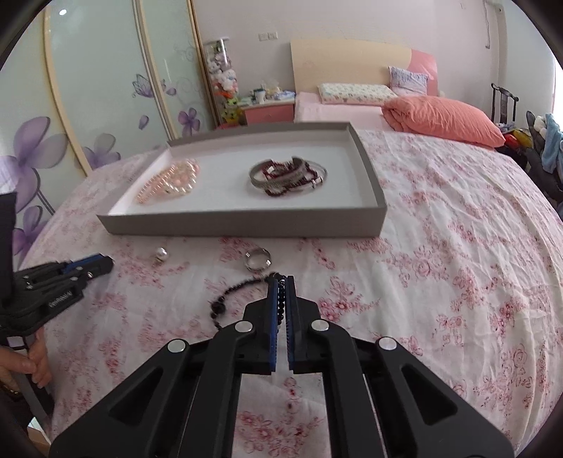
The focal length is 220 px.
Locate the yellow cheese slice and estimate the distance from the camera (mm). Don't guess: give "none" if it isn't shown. none
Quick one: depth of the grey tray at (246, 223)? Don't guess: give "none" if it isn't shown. roughly 180 mm
